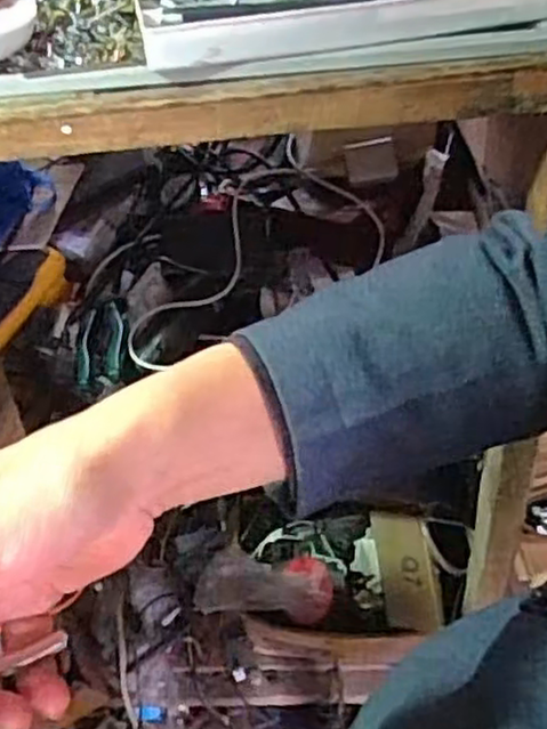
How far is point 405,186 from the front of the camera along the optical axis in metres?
0.830

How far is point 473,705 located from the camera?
0.486 metres

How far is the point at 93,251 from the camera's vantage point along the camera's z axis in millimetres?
942

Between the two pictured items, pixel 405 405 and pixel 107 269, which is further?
pixel 107 269

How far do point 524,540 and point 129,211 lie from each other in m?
0.556

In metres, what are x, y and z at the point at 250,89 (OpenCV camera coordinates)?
(-0.015, -0.173, 0.494)

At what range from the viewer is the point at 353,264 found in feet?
2.667

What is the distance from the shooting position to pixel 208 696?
102.5cm

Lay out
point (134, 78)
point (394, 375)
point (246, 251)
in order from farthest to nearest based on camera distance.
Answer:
point (246, 251)
point (134, 78)
point (394, 375)

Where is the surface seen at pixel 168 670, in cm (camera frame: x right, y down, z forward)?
(-13.2, 36.9, 102.4)

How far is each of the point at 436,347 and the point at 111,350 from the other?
491 millimetres

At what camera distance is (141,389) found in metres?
0.333

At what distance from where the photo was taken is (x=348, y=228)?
798mm

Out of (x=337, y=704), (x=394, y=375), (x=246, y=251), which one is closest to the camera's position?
(x=394, y=375)

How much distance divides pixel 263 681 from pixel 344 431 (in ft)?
2.473

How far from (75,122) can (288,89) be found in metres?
0.137

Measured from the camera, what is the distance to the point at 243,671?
1.026 metres

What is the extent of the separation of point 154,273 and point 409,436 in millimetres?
522

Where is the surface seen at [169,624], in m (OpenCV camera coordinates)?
(-0.132, 0.317, 1.029)

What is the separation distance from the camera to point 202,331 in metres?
0.852

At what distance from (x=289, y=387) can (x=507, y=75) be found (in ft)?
0.905

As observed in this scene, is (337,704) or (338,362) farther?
(337,704)

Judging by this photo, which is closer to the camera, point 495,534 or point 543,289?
point 543,289
